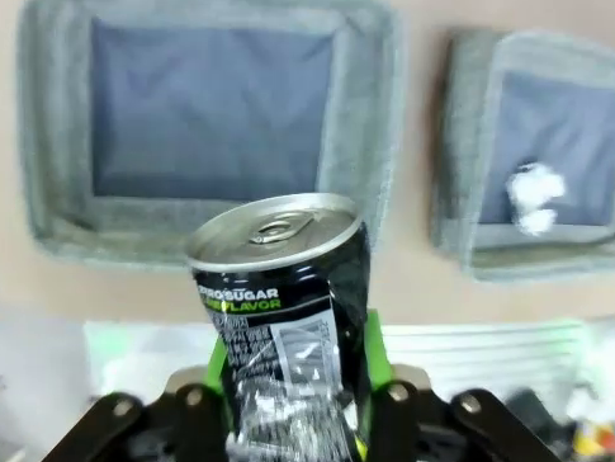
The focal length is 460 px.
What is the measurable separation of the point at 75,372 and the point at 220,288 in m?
1.683

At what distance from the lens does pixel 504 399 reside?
2.492 ft

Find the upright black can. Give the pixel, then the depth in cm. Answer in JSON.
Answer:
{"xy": [283, 276], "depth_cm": 10.8}

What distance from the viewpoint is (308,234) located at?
0.118 metres

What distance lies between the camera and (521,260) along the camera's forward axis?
0.423 metres

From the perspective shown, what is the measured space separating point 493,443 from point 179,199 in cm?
35.9

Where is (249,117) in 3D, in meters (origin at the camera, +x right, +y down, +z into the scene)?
(-0.049, -0.097, 0.385)

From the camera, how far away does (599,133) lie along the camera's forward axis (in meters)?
0.429

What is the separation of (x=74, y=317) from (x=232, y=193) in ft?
0.719

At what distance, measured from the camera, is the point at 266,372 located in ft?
0.386

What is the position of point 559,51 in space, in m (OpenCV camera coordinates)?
(0.247, -0.170, 0.375)

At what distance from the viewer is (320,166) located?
1.333ft

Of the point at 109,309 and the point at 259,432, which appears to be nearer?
the point at 259,432

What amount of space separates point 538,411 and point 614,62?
0.610 metres

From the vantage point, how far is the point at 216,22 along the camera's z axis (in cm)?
34.8

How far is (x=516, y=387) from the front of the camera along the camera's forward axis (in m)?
0.756

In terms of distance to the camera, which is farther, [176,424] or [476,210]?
[476,210]

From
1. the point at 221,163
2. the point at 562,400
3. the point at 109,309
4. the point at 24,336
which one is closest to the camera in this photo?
the point at 221,163
